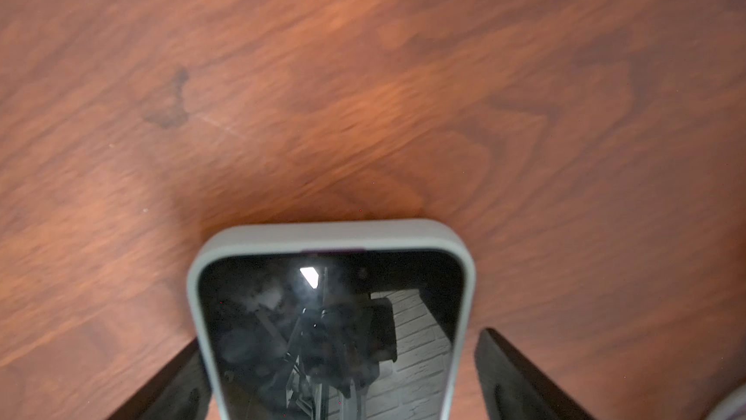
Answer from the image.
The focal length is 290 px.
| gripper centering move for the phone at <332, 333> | left by 0.2 in; up by 0.5 in |
